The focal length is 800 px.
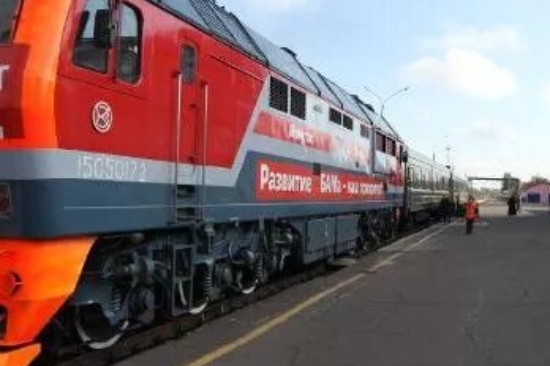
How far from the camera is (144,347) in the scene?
8266 millimetres

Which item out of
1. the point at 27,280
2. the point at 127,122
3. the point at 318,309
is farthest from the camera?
the point at 318,309

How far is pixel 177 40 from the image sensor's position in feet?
26.3

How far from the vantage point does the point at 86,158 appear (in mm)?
6429

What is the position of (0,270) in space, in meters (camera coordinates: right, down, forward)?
(-1.97, 0.63, 6.01)

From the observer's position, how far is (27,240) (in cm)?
600

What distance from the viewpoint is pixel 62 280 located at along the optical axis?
6284 millimetres

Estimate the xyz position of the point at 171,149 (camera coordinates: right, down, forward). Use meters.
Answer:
(-1.00, -0.34, 7.97)

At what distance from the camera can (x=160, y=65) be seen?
25.2 ft

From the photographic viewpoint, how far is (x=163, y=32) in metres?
7.72

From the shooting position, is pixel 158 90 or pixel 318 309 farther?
pixel 318 309

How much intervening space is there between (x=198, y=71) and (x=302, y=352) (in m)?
3.11

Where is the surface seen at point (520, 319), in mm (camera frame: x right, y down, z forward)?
(3065, 1707, 9738)

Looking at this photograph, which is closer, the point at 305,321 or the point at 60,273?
the point at 60,273

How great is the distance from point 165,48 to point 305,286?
6707 mm

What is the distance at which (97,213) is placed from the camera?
660 centimetres

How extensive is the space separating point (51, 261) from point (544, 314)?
6547mm

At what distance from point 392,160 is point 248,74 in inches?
545

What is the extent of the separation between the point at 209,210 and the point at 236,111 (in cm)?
142

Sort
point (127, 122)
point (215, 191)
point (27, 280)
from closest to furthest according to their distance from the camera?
point (27, 280), point (127, 122), point (215, 191)

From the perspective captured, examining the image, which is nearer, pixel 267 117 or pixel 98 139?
pixel 98 139

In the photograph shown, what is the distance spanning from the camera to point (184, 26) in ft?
26.9

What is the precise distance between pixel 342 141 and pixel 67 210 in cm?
1026
